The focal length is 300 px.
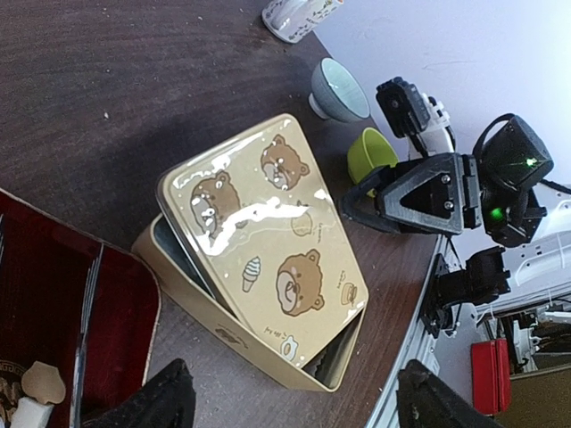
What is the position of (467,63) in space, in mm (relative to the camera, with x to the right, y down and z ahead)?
(363, -332, 496)

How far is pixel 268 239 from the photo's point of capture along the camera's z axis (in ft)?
0.684

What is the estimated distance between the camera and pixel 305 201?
0.745 feet

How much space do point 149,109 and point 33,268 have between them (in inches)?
6.69

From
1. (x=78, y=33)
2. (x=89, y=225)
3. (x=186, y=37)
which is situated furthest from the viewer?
(x=186, y=37)

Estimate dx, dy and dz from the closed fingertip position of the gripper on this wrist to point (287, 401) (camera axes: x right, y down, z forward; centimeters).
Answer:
(-0.6, 10.9, 14.6)

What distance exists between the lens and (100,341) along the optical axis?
0.511 ft

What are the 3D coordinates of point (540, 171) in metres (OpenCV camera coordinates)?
(0.238, -0.049, 0.220)

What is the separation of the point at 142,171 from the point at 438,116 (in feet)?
0.858

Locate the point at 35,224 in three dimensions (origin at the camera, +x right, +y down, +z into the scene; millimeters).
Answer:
(-162, 1, 141)

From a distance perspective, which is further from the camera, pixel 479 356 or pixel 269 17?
pixel 479 356

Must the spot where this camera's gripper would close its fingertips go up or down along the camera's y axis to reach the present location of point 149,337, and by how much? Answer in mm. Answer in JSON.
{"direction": "down", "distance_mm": 19}

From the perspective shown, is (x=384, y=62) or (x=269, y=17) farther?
(x=384, y=62)

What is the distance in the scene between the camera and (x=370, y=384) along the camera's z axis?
12.64 inches

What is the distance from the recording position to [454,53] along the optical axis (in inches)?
19.73

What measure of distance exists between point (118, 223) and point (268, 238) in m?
0.112

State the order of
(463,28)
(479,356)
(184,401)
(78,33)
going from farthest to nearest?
1. (479,356)
2. (463,28)
3. (78,33)
4. (184,401)

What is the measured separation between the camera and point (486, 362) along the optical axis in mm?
548

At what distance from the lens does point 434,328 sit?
46.4 centimetres

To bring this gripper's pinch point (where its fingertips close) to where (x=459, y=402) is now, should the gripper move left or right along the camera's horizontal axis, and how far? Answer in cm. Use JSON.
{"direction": "right", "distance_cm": 4.3}

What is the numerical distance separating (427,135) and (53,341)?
329 mm

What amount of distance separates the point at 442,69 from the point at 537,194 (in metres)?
0.388

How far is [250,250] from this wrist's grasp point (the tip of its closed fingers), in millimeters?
115

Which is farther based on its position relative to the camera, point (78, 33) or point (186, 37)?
point (186, 37)

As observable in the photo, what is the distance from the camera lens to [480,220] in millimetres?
220

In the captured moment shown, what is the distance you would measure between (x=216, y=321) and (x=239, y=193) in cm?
8.8

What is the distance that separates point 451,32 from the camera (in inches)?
18.99
